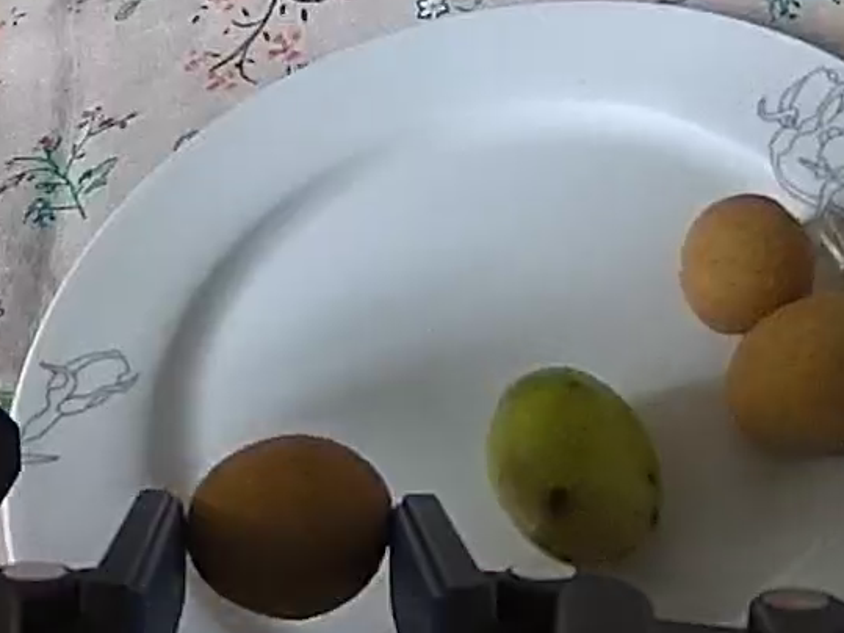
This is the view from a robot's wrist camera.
Operator: Going by the photo, to move the brownish round fruit near x=288, y=527 to where the green fruit near x=570, y=464 is, would you go right or left?
Robot: Right
Operator: width of the green fruit near x=570, y=464 less than 0.01 m? (yes/no)
Robot: No
